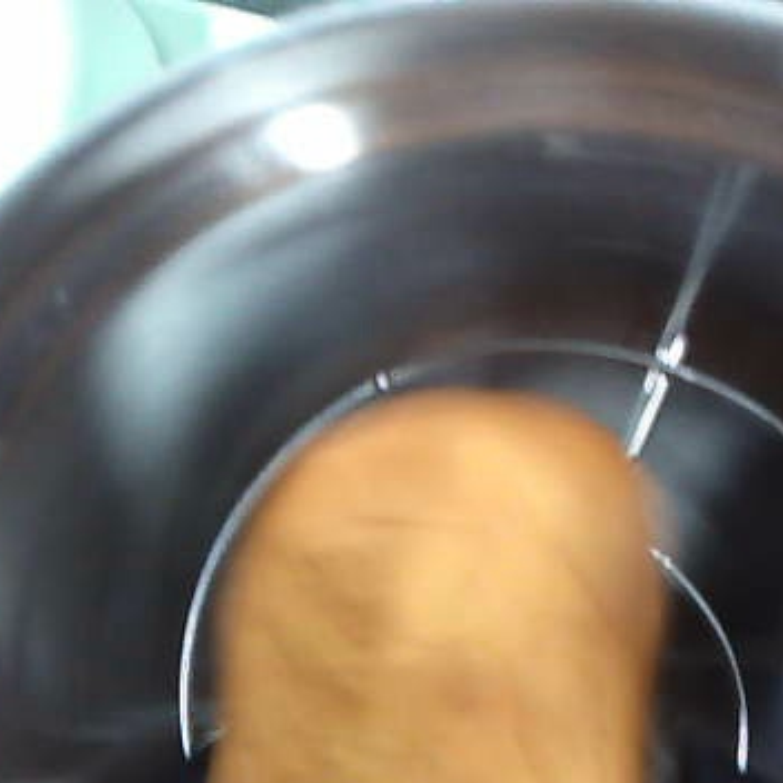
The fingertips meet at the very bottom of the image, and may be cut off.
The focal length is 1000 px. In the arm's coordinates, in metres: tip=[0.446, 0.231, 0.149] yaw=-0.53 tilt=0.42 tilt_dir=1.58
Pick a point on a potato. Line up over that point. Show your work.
Potato: pixel (423, 735)
Spot straight below the gripper: (455, 772)
Offset right in the picture ≈ 0.003 m
Offset up in the picture ≈ 0.012 m
Picture right, in the arm's axes = (cos(yaw), sin(yaw)) = (cos(-0.53), sin(-0.53)) = (0.863, -0.506)
Picture up, in the arm's axes = (-sin(yaw), cos(yaw)) = (0.506, 0.863)
Move = offset right * picture right + offset up * picture up = 0.003 * (0.863, -0.506) + 0.012 * (0.506, 0.863) = (0.009, 0.009) m
New position = tip + move = (0.446, 0.231) + (0.009, 0.009) = (0.455, 0.240) m
Distance to move = sqrt(0.009^2 + 0.009^2) = 0.013 m
Lined up to begin with (within 0.02 m)? 0.013 < 0.02, so yes
